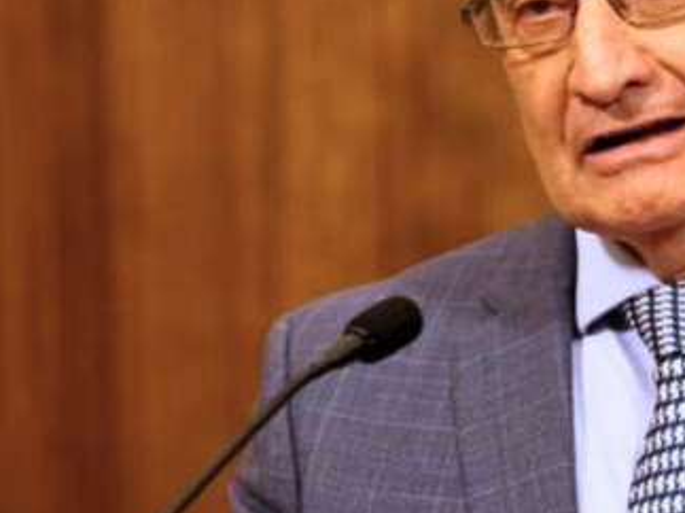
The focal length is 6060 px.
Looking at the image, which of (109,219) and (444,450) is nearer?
(444,450)

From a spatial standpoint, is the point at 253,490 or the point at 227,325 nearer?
the point at 253,490

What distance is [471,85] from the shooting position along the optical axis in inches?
317

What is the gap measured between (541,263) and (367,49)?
283cm

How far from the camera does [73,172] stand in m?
8.29

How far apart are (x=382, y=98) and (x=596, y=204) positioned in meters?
3.23

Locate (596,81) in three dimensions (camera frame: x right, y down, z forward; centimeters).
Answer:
(20, -14, 482)

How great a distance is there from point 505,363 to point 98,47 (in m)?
3.15

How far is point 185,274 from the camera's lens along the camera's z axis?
8.26 meters

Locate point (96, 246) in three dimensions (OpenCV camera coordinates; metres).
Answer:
(-0.34, -0.01, 8.30)

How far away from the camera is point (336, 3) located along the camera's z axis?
8.10 meters

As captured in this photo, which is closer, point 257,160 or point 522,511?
point 522,511

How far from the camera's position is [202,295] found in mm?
8248

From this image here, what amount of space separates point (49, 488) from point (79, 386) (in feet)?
0.49

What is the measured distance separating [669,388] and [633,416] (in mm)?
125

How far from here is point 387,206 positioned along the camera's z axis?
8136 millimetres

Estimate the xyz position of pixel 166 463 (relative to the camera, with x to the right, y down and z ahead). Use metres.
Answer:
(-0.24, 0.28, 8.28)

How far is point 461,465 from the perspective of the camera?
200 inches

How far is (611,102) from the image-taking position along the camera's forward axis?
485 cm

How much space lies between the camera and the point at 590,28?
4834 mm

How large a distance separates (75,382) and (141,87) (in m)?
0.43
